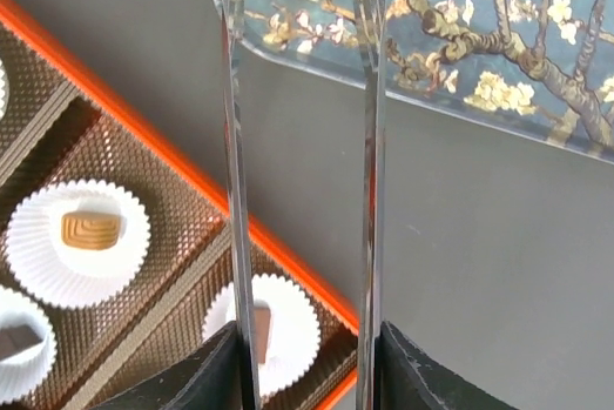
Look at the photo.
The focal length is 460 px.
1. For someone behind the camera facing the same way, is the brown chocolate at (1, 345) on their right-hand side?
no
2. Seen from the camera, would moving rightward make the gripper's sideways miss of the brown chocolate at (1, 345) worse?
yes
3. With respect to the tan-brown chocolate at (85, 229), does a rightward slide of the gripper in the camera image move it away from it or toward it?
away from it
